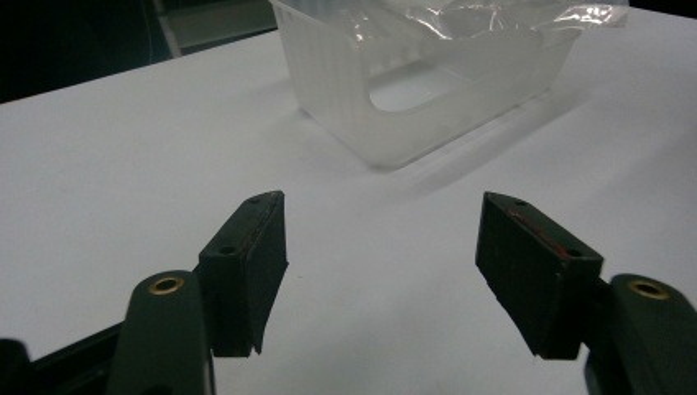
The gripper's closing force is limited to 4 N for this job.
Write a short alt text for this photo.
An open black gripper reaches over a white table toward a translucent plastic bin.

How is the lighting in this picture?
The lighting is rather dim, with a dark background behind the table.

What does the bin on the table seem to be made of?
Translucent plastic

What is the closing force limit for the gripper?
The closing force is limited to 4 N.

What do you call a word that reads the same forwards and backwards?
A palindrome

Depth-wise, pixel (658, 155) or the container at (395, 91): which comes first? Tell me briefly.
It's pixel (658, 155).

